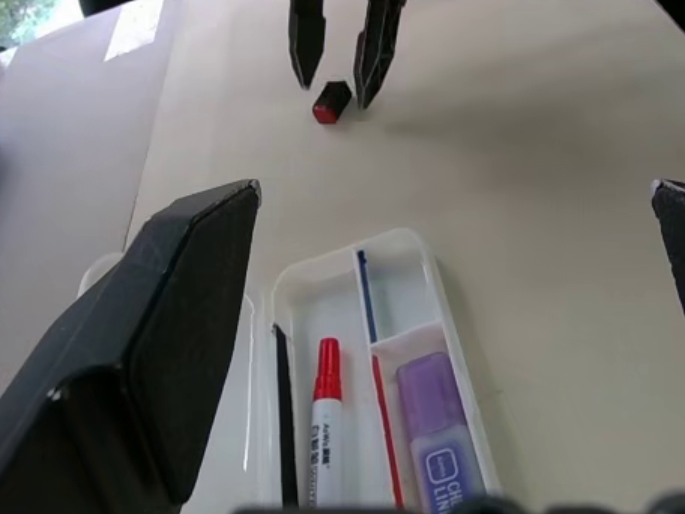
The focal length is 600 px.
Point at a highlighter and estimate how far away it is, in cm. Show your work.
Position in the image: (436, 429)
Edges: (409, 443), (468, 427)
Size in the image = √((468 - 409)² + (443 - 427)²) = 61 px
Real size ≈ 2.5 cm
Depth = focal length · real size / size in the image = 600 · 2.5 / 61 = 24.6 cm
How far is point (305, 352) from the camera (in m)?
0.291
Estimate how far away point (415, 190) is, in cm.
34.7
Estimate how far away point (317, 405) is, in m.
0.264
